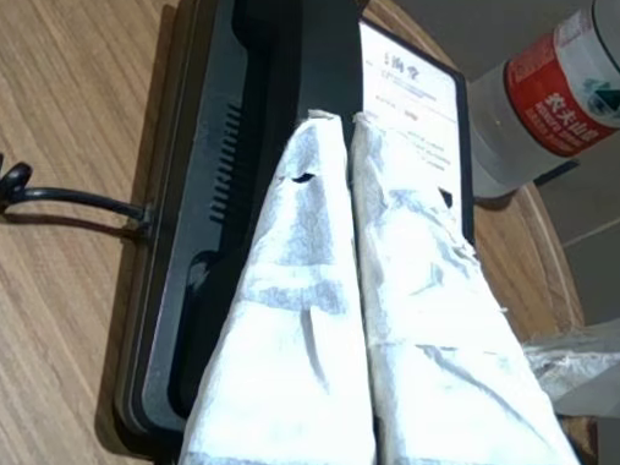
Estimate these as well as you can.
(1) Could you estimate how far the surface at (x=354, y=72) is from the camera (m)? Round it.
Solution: 0.31
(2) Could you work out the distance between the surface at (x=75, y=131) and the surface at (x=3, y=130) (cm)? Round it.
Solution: 3
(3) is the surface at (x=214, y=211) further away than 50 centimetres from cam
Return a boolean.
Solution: False
